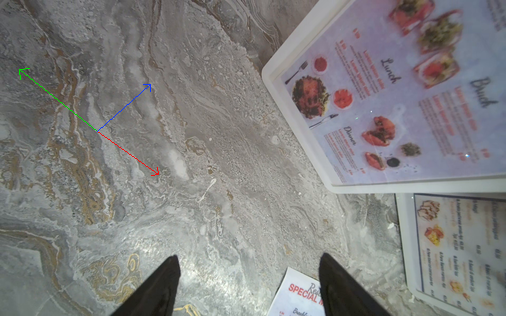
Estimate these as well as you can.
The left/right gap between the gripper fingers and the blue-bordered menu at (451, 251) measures 0.250 m right.
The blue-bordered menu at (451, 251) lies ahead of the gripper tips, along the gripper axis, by 0.085 m.
